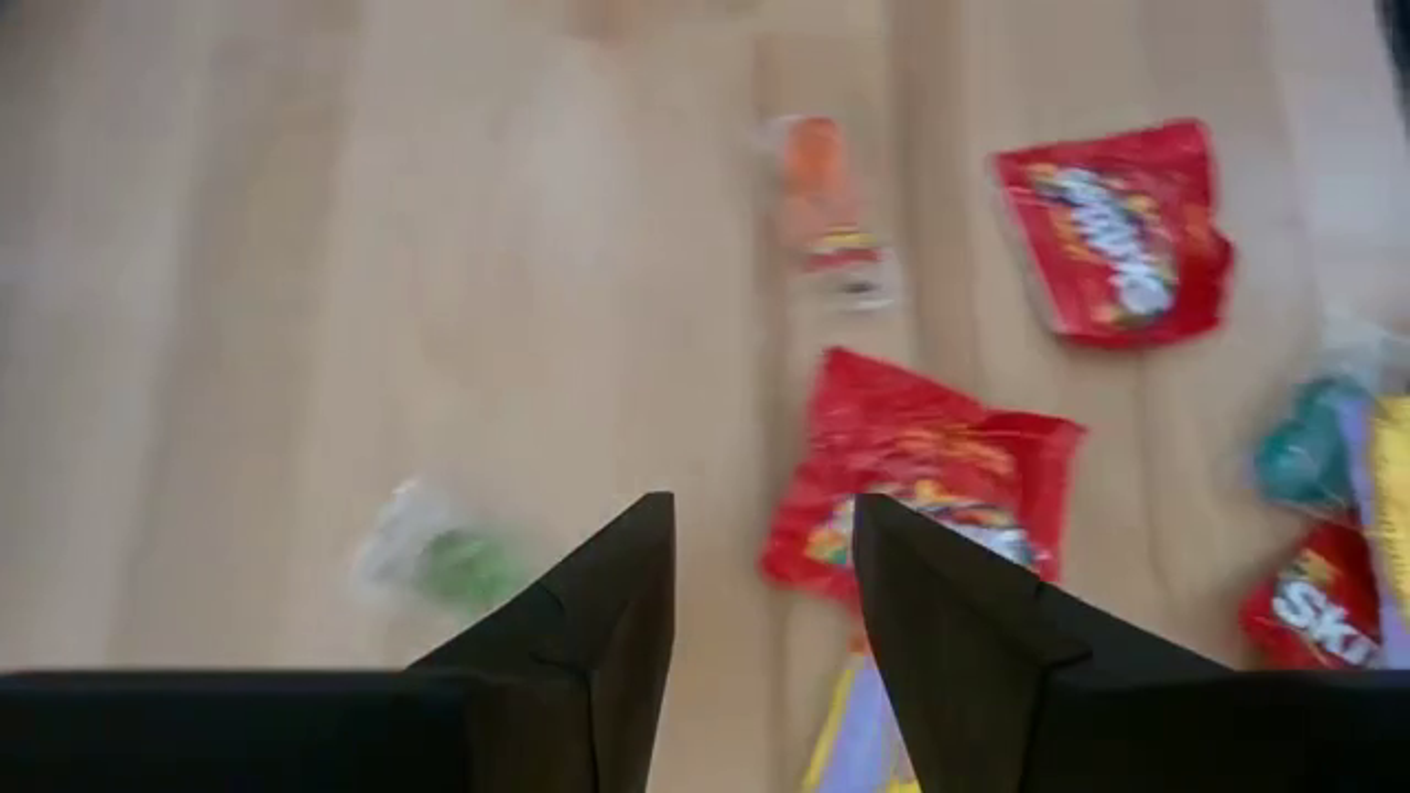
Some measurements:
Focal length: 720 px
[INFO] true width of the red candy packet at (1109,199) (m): 0.057
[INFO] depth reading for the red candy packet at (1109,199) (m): 0.227
